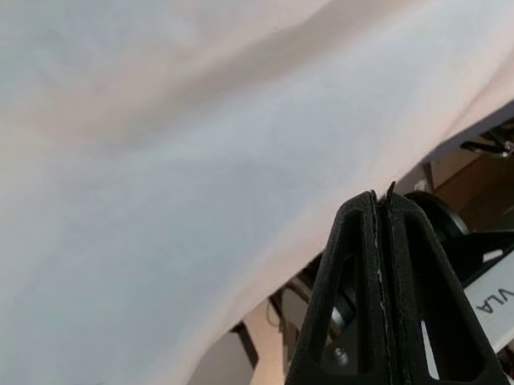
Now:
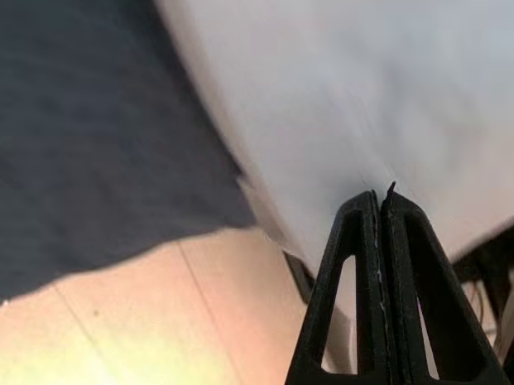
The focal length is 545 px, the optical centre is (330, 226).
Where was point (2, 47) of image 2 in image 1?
out of view
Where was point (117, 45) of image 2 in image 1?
out of view
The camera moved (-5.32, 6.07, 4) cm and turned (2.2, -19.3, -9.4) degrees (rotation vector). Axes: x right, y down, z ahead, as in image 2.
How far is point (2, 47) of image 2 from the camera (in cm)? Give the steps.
In image 1: out of view, so can't triangulate
Estimated depth ≈ 11.6 cm
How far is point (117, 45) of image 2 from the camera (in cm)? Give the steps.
In image 1: out of view, so can't triangulate
Estimated depth ≈ 12.4 cm
